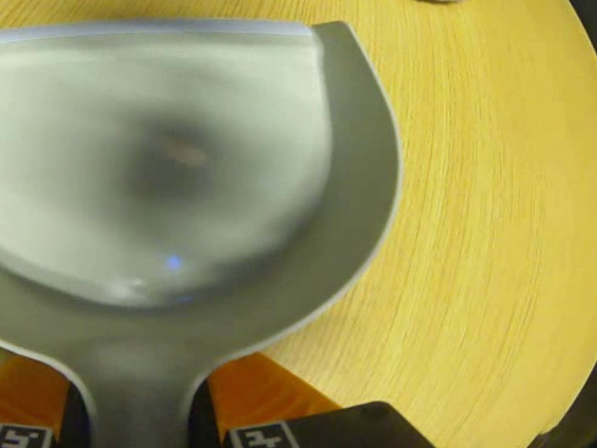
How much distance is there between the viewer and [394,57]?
21.4 cm

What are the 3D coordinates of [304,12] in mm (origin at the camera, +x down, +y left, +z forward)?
(-137, -14, 202)

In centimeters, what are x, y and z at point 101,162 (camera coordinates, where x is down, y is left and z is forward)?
(-2.8, 8.2, 14.6)

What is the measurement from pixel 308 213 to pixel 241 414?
103mm

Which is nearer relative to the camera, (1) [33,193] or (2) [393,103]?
(1) [33,193]

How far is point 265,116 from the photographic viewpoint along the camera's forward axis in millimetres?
172

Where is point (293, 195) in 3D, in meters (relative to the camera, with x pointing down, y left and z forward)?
(-0.014, 0.002, 0.174)

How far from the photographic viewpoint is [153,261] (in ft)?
0.496

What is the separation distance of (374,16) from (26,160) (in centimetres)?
22.5

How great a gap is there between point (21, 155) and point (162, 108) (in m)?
0.069

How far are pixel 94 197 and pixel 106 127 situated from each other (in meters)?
0.036

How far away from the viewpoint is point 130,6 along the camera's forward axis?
0.550ft

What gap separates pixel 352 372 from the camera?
0.560 feet

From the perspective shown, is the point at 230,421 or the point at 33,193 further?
the point at 33,193

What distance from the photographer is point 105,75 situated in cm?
14.7

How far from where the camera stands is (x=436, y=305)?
0.192 m

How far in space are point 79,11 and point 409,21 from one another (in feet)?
0.696

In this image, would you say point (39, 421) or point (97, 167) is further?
point (97, 167)

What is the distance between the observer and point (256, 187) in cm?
16.9

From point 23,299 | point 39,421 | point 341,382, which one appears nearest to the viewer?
point 39,421

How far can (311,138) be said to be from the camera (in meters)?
0.179

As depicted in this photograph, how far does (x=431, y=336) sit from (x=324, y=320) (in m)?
0.065

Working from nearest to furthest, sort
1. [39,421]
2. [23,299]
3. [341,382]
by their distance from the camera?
[39,421] < [23,299] < [341,382]
